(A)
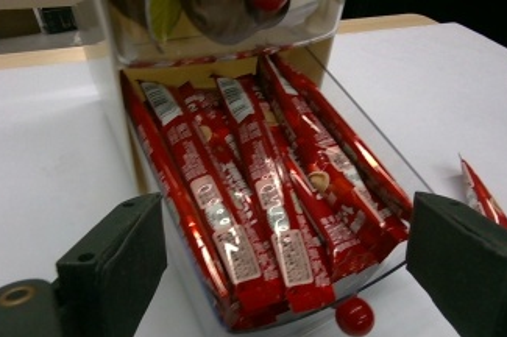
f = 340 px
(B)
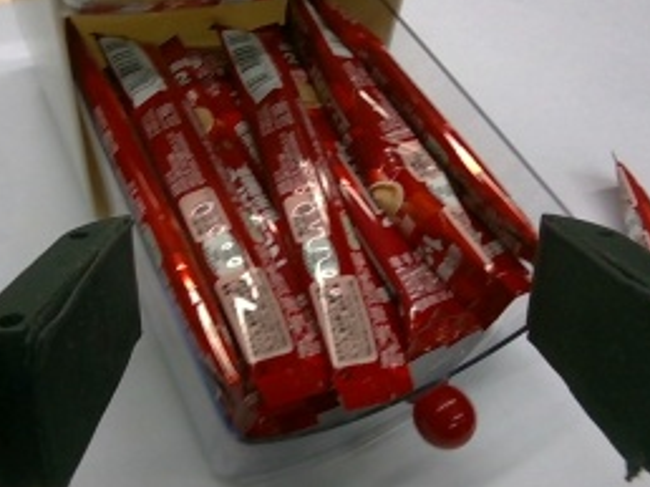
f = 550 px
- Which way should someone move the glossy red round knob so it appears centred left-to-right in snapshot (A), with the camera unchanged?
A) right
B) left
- B) left
